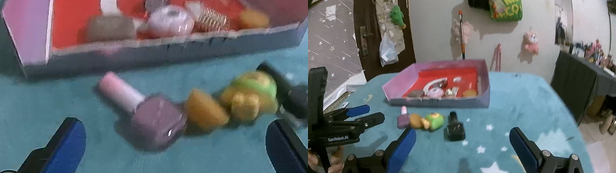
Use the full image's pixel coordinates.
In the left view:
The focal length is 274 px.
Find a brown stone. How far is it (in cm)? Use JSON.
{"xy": [110, 27], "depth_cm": 26.1}
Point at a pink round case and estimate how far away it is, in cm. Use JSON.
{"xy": [169, 22], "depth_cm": 27.5}
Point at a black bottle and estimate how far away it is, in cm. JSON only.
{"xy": [300, 99], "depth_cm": 22.2}
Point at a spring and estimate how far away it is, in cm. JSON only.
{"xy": [211, 20], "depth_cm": 30.0}
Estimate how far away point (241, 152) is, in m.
0.196
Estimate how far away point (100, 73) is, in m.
0.240
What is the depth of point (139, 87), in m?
0.235
